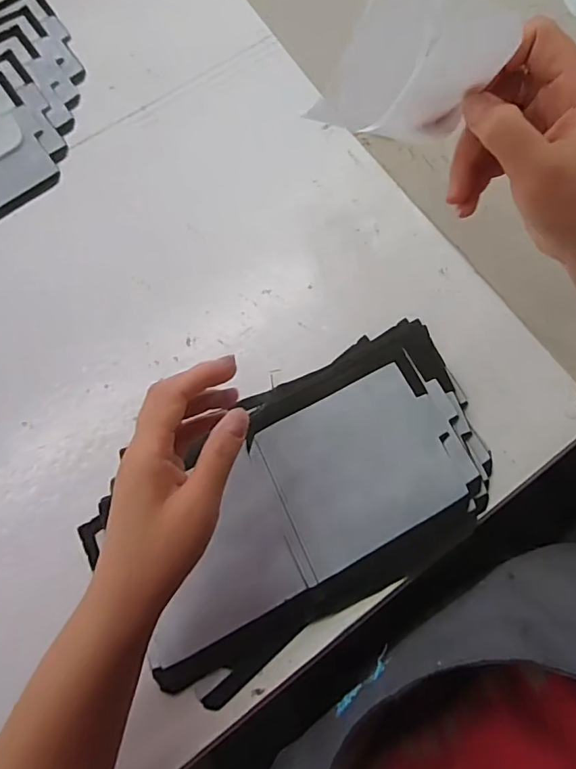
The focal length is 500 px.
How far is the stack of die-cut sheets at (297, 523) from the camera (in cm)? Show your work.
Edge pixels: (148, 652), (488, 477)
True span ≈ 26.6 cm
Apparent span = √((488 - 148)² + (652 - 477)²) = 382 px
Depth = focal length × true span / apparent span = 500 × 26.6 / 382 = 34.8 cm
